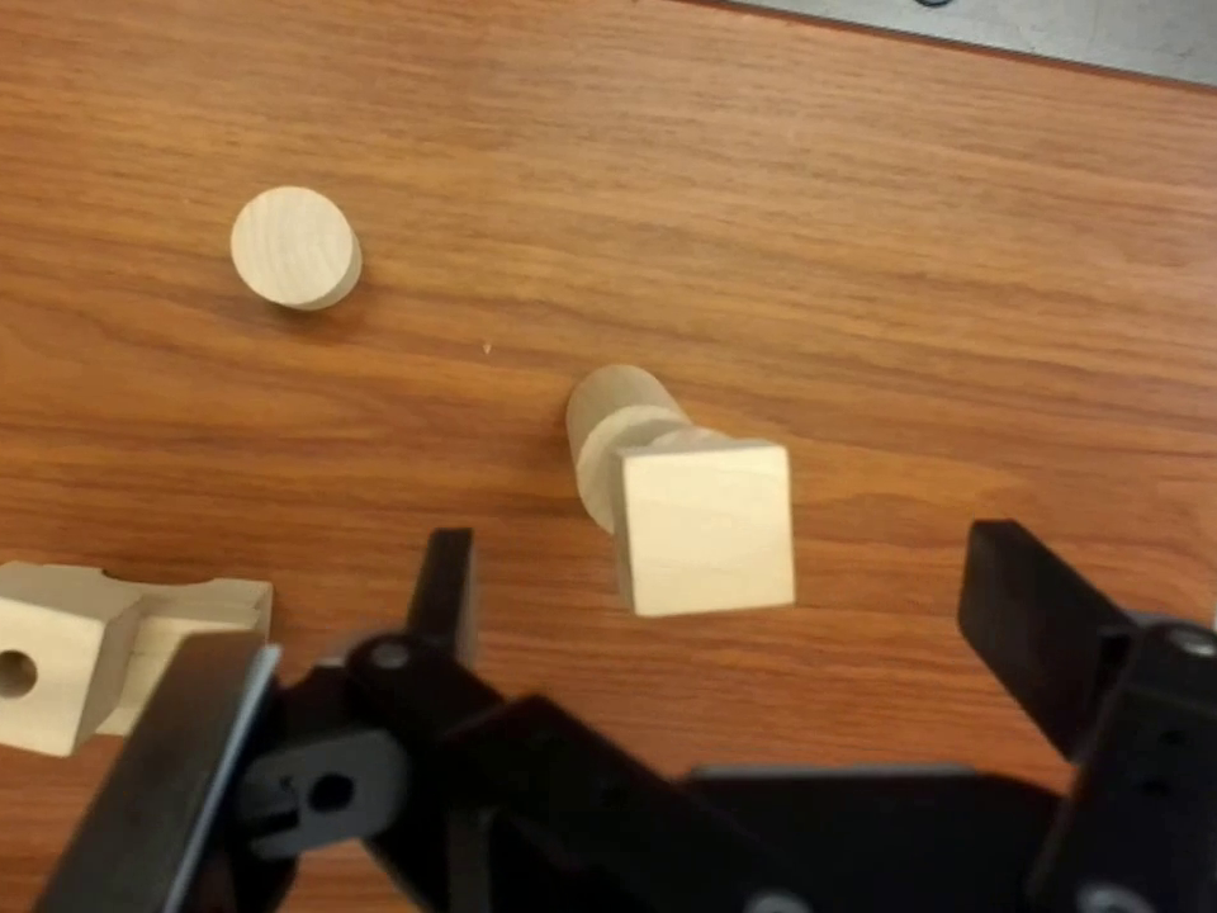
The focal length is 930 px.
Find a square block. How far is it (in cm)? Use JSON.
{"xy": [701, 492], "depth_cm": 17.9}
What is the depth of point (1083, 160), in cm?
28.2
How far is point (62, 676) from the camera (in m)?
0.19
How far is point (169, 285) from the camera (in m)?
0.26
